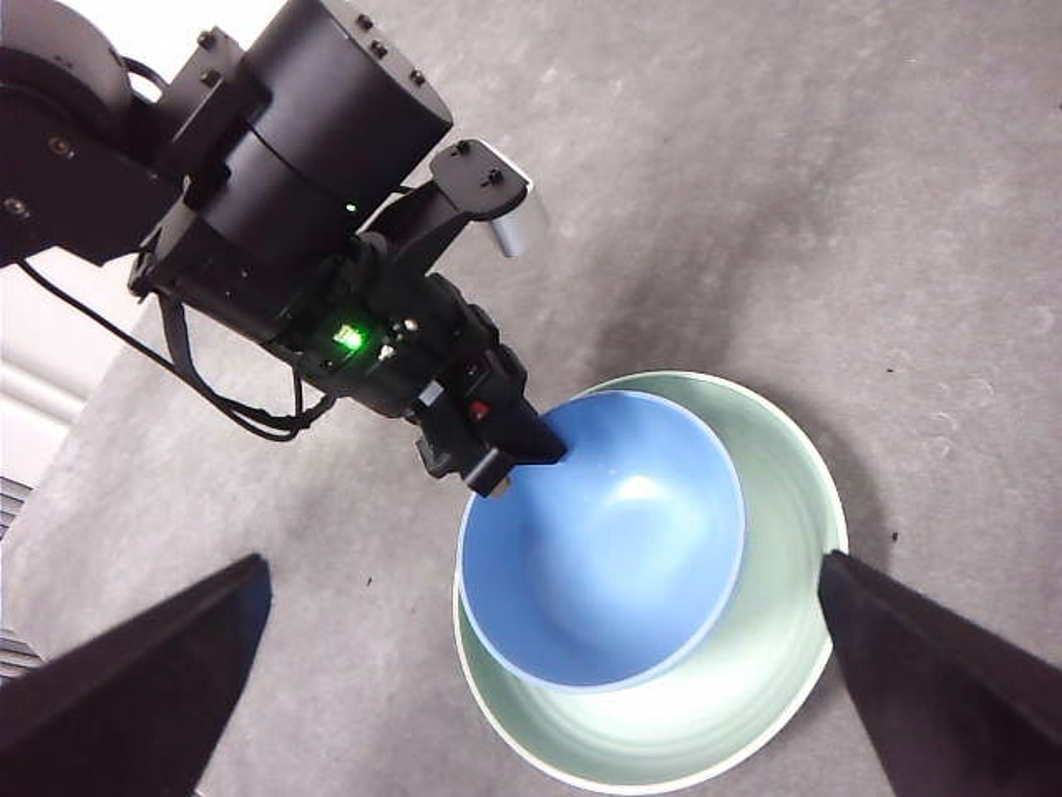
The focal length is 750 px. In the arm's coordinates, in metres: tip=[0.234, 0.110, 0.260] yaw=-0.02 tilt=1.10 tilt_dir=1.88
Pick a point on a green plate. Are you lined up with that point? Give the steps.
Green plate: pixel (666, 734)
Where the gripper would land if lowered vertically: (876, 791)
Gap right in the picture ≈ -0.082 m
Gap up in the picture ≈ 0.027 m
Picture right, in the arm's axes = (cos(yaw), sin(yaw)) = (cos(-0.02), sin(-0.02)) = (1.000, -0.020)
Picture up, in the arm's axes = (-sin(yaw), cos(yaw)) = (0.020, 1.000)
Move = gap right × picture right + gap up × picture up = -0.082 × (1.000, -0.020) + 0.027 × (0.020, 1.000) = (-0.081, 0.029) m
Goal = tip + move = (0.234, 0.110) + (-0.081, 0.029) = (0.153, 0.139) m
Length of the move = √((-0.081)² + 0.029²) = 0.086 m
Lined up (within 0.02 m)? 0.086 ≥ 0.02, so no
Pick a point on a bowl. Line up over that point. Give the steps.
Bowl: pixel (599, 568)
Where the gripper would land if lowered vertically: (876, 791)
Gap right in the picture ≈ -0.102 m
Gap up in the picture ≈ 0.102 m
Picture right, in the arm's axes = (cos(yaw), sin(yaw)) = (cos(-0.02), sin(-0.02)) = (1.000, -0.020)
Picture up, in the arm's axes = (-sin(yaw), cos(yaw)) = (0.020, 1.000)
Move = gap right × picture right + gap up × picture up = -0.102 × (1.000, -0.020) + 0.102 × (0.020, 1.000) = (-0.100, 0.104) m
Goal = tip + move = (0.234, 0.110) + (-0.100, 0.104) = (0.134, 0.214) m
Length of the move = √((-0.100)² + 0.104²) = 0.144 m
Already lined up (within 0.02 m)? 0.144 ≥ 0.02, so no
